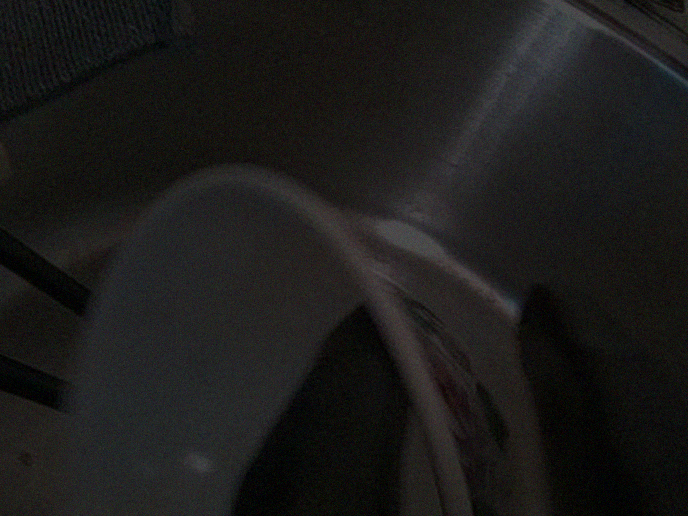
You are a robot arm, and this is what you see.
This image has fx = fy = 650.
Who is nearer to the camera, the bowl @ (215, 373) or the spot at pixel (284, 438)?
the spot at pixel (284, 438)
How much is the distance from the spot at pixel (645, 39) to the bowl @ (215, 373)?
269 mm
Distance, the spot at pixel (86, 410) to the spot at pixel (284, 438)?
108 mm
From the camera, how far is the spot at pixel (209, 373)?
157 mm
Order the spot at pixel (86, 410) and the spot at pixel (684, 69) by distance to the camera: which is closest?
the spot at pixel (86, 410)
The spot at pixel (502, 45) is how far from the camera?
314 mm
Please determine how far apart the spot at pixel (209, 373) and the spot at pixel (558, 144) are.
238 mm
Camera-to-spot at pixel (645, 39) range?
305 mm
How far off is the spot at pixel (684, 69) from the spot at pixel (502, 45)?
89 mm
